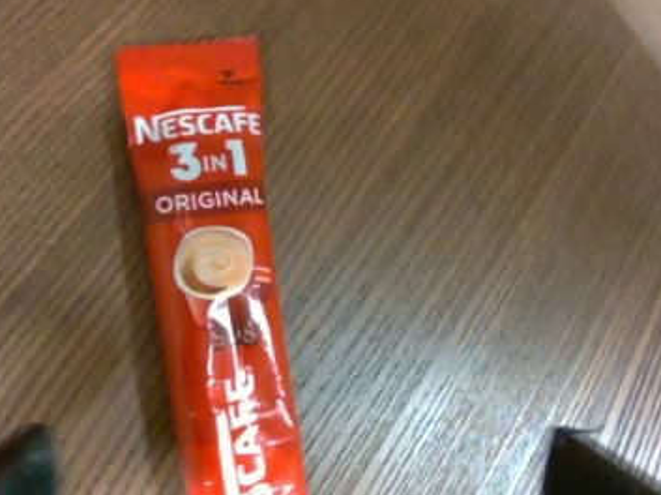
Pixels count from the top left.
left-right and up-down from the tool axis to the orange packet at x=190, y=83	left: 1.0 inches, up: 1.7 inches
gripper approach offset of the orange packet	2.8 inches
